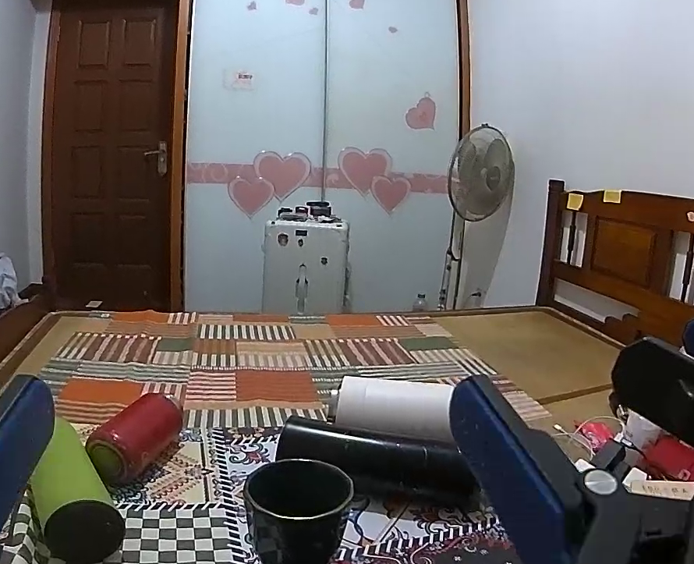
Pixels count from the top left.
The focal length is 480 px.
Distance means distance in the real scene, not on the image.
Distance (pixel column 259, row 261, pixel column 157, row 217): 84cm
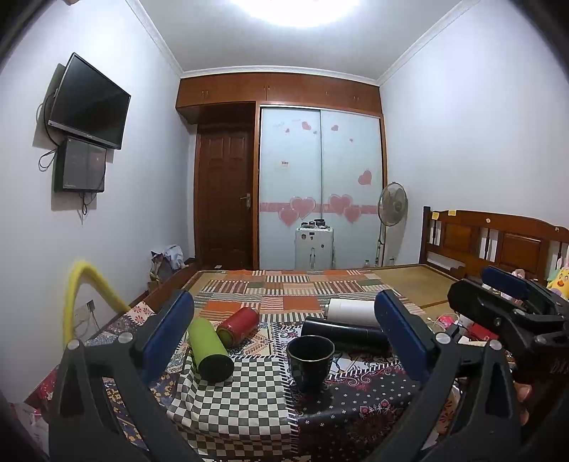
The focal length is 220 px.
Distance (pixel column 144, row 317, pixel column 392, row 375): 81cm
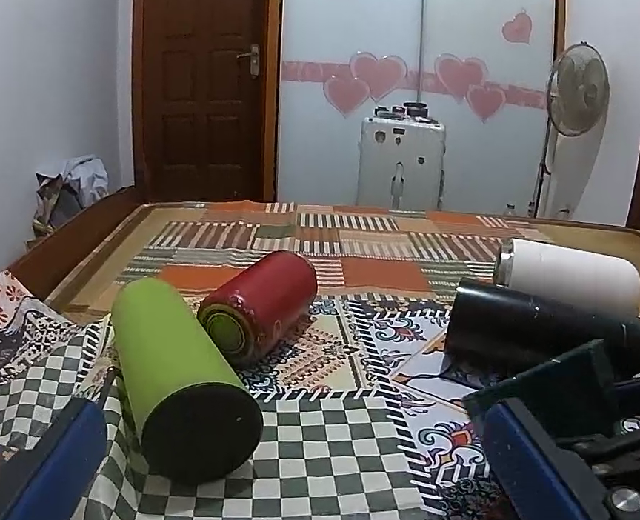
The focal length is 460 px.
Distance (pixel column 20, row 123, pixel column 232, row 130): 141cm
